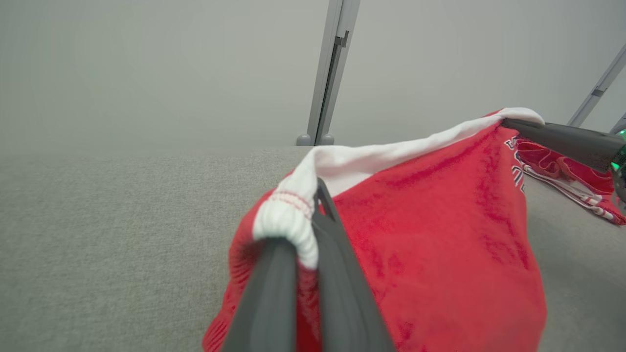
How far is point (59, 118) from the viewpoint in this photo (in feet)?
1.601

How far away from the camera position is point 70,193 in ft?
0.695

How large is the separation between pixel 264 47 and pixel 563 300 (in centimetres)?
58.7

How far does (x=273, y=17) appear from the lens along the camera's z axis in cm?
48.7

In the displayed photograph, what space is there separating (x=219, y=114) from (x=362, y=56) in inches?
14.69

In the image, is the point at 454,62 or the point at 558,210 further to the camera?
the point at 454,62

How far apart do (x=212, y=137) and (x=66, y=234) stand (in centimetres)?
44.7

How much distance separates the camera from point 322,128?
67.8 cm

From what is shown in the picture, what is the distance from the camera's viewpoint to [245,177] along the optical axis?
0.270m

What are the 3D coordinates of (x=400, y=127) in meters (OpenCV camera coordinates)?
(0.272, -0.124, 0.738)

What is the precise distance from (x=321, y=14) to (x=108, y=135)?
21.58 inches

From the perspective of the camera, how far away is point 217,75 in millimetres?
523

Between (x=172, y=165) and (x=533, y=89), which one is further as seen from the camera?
(x=533, y=89)

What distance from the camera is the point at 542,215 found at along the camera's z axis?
288 millimetres

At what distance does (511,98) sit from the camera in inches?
30.59

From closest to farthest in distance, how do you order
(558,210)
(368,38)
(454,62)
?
(558,210) → (368,38) → (454,62)

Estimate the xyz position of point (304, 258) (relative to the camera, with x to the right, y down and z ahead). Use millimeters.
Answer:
(-2, 26, 67)

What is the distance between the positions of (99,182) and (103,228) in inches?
2.91

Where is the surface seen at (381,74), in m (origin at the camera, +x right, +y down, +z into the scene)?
(0.181, -0.243, 0.621)

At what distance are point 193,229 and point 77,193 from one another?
124 mm

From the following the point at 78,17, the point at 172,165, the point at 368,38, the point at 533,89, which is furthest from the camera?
the point at 533,89

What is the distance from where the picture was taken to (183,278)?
160mm

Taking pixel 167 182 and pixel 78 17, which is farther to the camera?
pixel 78 17
